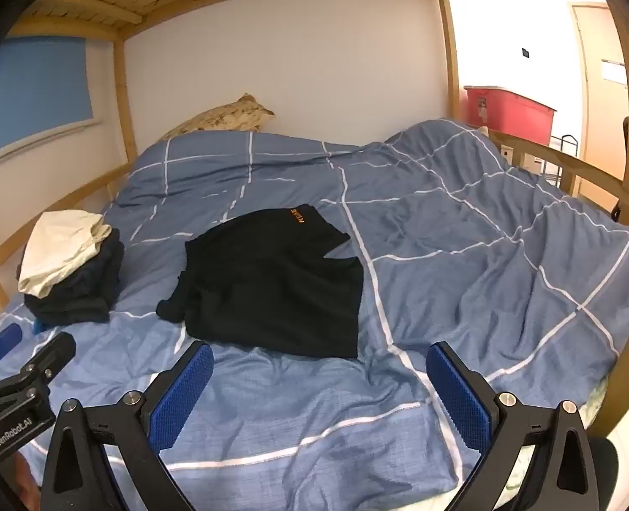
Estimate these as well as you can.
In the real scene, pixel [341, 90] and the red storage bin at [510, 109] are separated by 0.857 m, point to point.
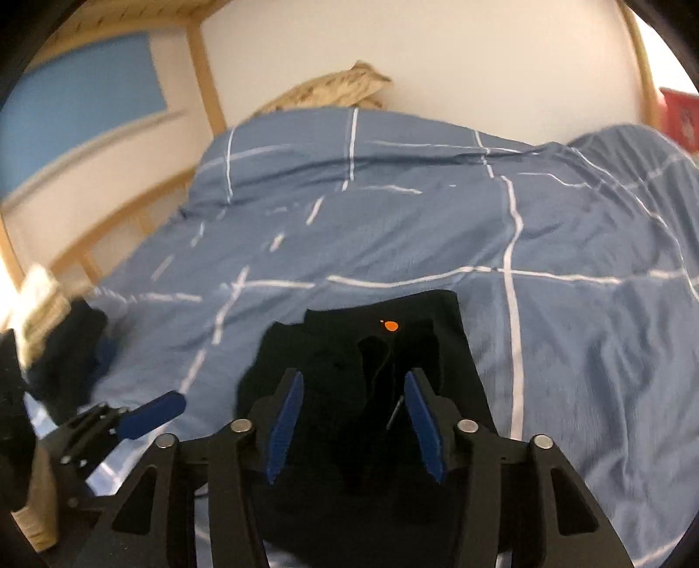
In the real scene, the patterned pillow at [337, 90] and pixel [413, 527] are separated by 0.785 m, point to point.
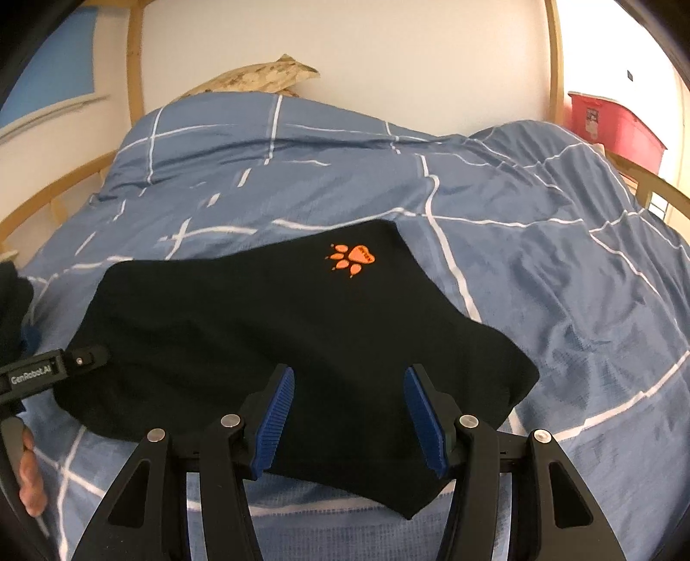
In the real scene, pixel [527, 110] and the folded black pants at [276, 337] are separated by 1.249 m, point to point.
